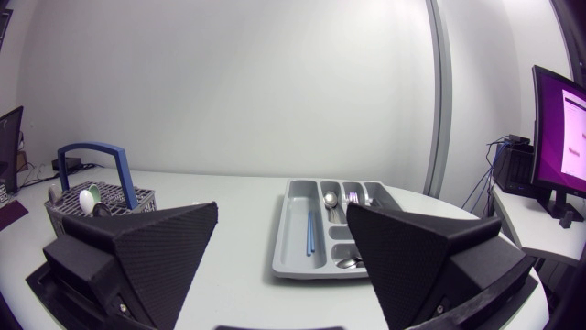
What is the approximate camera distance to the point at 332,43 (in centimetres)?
71.2

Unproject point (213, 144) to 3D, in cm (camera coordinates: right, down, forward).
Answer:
(-27.9, -4.0, 78.9)

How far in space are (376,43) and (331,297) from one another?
0.87m

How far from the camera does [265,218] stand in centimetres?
48.8

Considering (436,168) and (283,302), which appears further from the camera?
(436,168)

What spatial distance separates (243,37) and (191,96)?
0.31m

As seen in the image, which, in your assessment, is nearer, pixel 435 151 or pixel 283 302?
pixel 283 302

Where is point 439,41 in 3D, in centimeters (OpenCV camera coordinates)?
(54.3, -39.6, 50.0)

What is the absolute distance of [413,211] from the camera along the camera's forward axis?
49.8 cm

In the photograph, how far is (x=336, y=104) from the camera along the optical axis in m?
0.77

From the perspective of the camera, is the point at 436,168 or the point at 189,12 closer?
the point at 436,168

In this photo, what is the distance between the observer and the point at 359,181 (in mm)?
585

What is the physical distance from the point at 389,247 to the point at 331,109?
746 mm

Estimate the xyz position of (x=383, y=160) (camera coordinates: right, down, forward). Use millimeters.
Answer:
(421, 27, 822)

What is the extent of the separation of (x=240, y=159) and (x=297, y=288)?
59.9 centimetres

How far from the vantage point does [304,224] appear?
464mm

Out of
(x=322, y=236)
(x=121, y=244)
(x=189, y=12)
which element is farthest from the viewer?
(x=189, y=12)

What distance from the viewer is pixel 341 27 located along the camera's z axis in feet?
2.28

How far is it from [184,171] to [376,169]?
0.82 m

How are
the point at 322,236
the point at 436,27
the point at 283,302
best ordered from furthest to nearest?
1. the point at 436,27
2. the point at 322,236
3. the point at 283,302

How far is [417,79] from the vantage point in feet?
2.44

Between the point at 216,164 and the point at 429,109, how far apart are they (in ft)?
3.20

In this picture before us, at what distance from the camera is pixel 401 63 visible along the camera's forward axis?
2.392 ft
